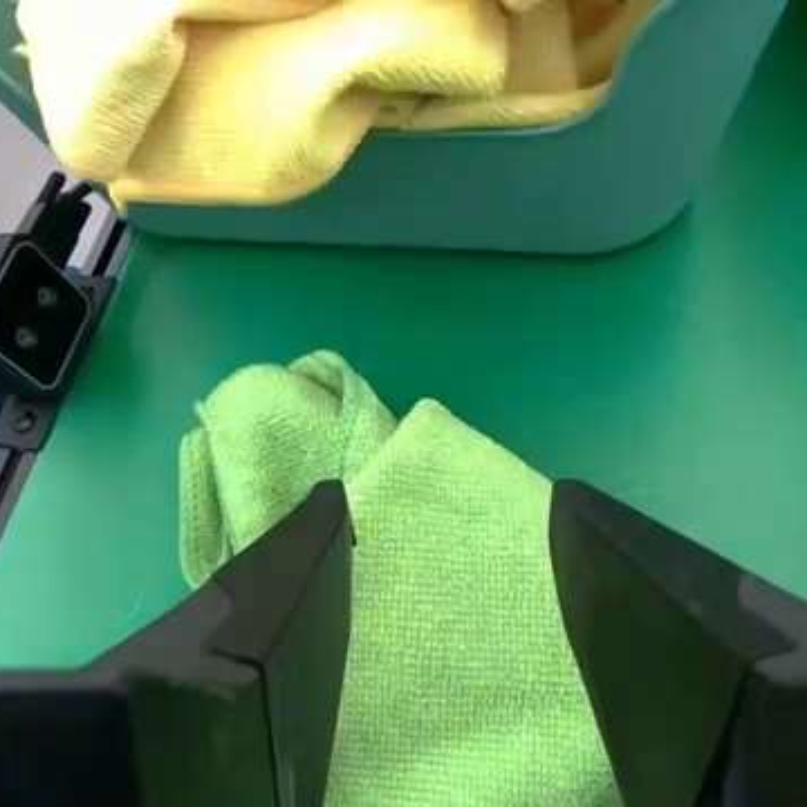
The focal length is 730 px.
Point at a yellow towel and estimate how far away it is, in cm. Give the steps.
Position in the image: (211, 99)
Edges: (39, 101), (597, 101)
Size in pixels = 597 - 39 = 558 px
Physical size ≈ 16.2 cm
Distance from the camera = focal length · physical size / size in pixels = 730 · 16.2 / 558 = 21.2 cm
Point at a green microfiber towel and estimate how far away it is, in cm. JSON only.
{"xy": [465, 716], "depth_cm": 18.6}
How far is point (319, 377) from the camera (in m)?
0.234
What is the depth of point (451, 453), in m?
0.205
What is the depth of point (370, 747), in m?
0.188
